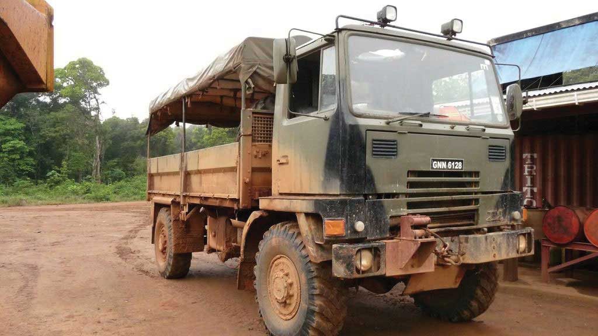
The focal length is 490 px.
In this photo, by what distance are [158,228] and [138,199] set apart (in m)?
24.2

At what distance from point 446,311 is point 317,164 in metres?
2.45

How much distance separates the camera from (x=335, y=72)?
13.9ft

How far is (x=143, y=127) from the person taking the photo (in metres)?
43.6

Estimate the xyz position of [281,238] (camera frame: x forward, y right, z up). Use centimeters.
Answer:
(447, -16, -64)

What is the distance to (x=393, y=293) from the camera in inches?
269

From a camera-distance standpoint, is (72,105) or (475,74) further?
(72,105)

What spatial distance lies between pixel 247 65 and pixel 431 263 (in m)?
2.85

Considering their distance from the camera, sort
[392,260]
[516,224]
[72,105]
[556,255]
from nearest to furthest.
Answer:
[392,260] < [516,224] < [556,255] < [72,105]

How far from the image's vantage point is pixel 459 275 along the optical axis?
4547 mm

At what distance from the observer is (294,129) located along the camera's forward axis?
4613 mm

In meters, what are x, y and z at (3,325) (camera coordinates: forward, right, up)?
(5.38, -3.23, -1.72)

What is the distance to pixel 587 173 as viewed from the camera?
26.8 ft

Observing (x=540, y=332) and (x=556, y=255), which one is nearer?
(x=540, y=332)

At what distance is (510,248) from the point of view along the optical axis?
14.5ft

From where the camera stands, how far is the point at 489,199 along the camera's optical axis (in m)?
4.57

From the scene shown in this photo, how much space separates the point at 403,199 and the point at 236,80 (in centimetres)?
331

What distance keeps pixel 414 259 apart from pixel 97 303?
4418mm

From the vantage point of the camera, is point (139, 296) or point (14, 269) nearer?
point (139, 296)

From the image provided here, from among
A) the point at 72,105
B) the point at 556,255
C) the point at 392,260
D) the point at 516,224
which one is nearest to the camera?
the point at 392,260

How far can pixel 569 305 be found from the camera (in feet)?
20.4

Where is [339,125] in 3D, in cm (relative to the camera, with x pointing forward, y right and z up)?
(407, 33, 35)

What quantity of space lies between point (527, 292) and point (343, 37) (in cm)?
478
